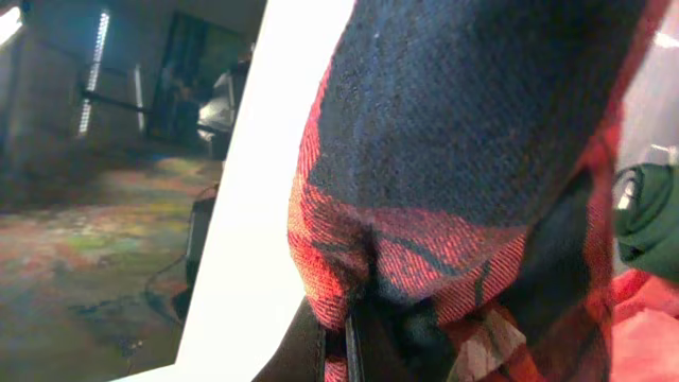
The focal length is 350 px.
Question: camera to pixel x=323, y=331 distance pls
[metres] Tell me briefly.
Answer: 0.072 m from the camera.

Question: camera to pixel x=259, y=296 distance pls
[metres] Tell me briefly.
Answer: 0.449 m from the camera.

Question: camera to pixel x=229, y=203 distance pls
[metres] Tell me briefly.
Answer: 0.425 m from the camera.

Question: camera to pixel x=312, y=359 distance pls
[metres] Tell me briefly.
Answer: 0.060 m from the camera.

